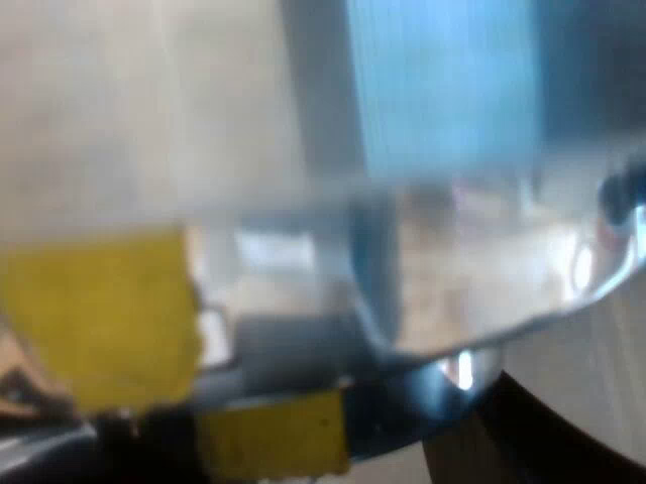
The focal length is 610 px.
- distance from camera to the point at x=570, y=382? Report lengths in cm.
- 35.6 centimetres
